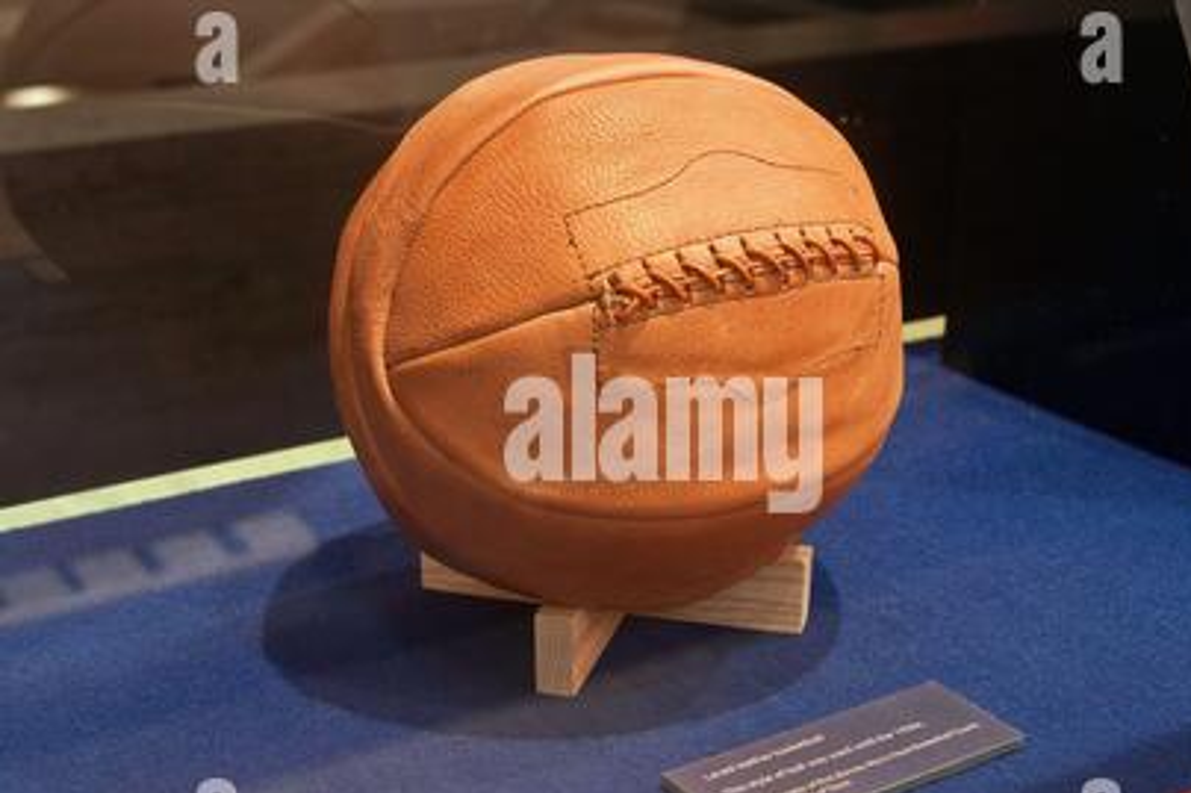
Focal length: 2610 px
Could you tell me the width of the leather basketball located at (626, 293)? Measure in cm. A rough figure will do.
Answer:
Around 24cm across.
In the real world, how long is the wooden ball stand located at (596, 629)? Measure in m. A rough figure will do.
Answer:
About 0.17m.
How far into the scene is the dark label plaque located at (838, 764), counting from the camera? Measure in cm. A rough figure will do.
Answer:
It's 108cm away.
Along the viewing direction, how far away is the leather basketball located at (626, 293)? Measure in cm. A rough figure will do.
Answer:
About 105cm from the camera.
